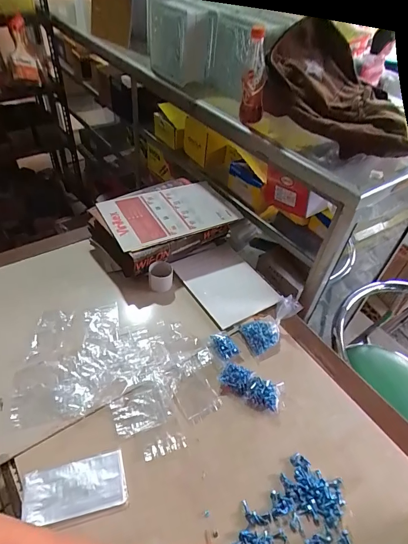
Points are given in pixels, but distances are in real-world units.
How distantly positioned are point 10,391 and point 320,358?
2.152 feet

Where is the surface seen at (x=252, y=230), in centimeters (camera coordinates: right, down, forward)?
(17.2, -14.7, 123.8)

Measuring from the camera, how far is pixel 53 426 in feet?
2.124

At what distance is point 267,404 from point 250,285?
0.313m

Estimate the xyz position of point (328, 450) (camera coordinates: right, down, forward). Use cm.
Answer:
(23.2, 33.1, 64.8)

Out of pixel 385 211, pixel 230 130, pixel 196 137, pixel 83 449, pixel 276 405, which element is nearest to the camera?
pixel 83 449

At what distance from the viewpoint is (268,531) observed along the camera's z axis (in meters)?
0.558

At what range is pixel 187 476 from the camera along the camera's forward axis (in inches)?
23.68

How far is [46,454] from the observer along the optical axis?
0.615m

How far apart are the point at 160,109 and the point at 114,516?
1247 millimetres

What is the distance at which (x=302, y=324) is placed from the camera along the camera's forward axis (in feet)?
2.783

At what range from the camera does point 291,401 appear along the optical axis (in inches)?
28.09

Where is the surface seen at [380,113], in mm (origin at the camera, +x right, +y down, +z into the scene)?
(401, -361, 795)

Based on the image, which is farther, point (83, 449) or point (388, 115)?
point (388, 115)

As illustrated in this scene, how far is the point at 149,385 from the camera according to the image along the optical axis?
2.318 ft

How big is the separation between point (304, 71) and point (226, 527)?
0.927 metres

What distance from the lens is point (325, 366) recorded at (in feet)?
2.589

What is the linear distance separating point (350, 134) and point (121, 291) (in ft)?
2.155

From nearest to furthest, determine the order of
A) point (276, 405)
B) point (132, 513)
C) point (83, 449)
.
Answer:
1. point (132, 513)
2. point (83, 449)
3. point (276, 405)

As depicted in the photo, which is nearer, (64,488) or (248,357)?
(64,488)

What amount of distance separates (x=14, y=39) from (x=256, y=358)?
68.10 inches

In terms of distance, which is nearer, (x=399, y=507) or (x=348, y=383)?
(x=399, y=507)

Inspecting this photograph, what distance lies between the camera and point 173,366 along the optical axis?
734 mm
